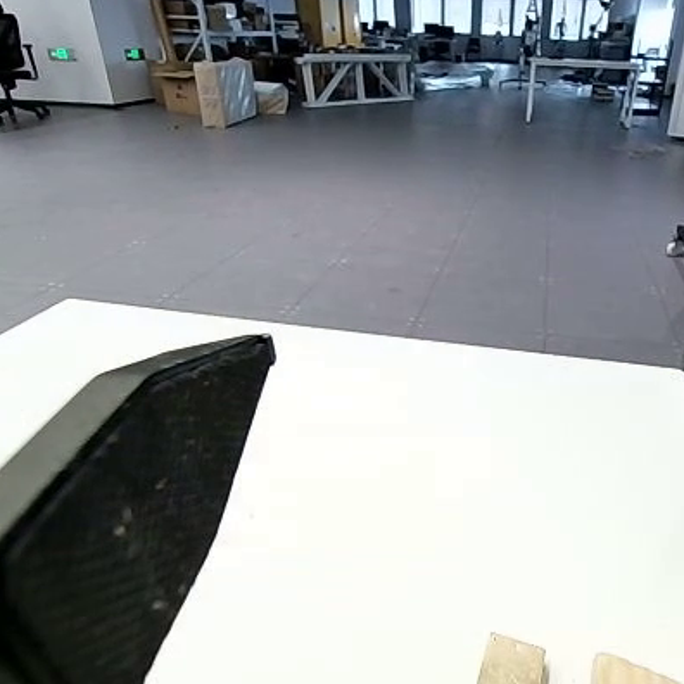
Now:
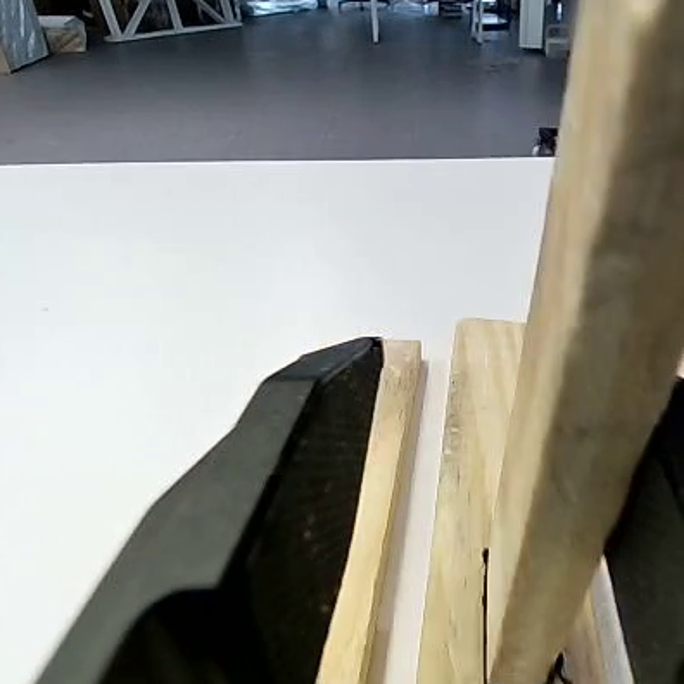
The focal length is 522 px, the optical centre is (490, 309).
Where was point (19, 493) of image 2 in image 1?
out of view
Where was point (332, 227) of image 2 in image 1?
[479, 449]
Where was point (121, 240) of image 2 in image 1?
[313, 439]
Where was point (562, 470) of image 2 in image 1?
out of view
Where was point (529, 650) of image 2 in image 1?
out of view
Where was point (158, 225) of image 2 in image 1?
[341, 422]
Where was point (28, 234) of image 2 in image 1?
hidden
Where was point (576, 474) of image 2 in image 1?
out of view
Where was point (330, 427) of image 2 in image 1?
on the gripper
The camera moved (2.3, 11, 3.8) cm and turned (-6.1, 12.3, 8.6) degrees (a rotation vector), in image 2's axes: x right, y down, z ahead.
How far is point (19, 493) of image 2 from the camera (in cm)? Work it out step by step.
Match in image 1: out of view, so can't triangulate
Depth ≈ 15.7 cm
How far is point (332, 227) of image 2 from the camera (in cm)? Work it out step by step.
Match in image 1: (479, 449)
Lens distortion: small
Corrected for the turn = (479, 449) rotated by (6.1, -12.3, -8.6) degrees = (384, 402)
Shift in y = 402 - 227 = 175 px
Pixels from centre = 402 - 309 = 93 px
Depth = (focal length × move down - pixels from centre × move ahead) / shift = (522 × 11 - 93 × 3.8) / 175 = (5742 - 353.4) / 175 = 5388.6 / 175 = 30.8 cm
